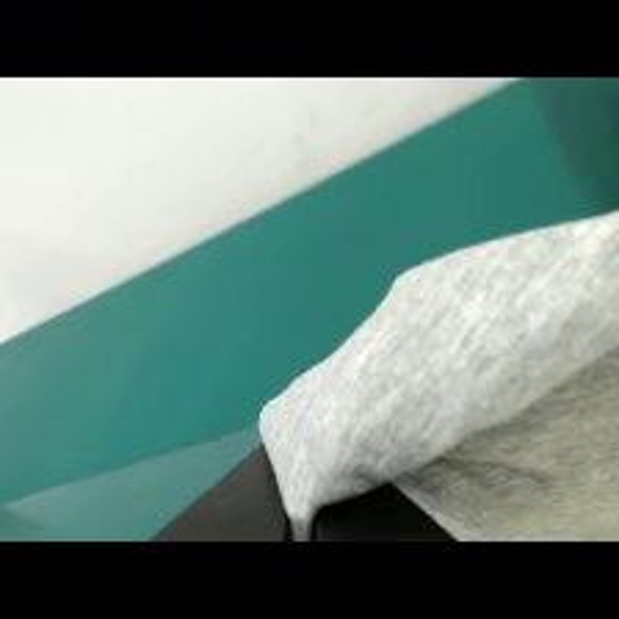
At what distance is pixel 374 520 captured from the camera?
0.109 m

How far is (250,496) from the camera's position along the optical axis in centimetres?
12.0

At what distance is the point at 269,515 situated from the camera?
0.371 feet

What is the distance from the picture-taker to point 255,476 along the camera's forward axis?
0.129 metres
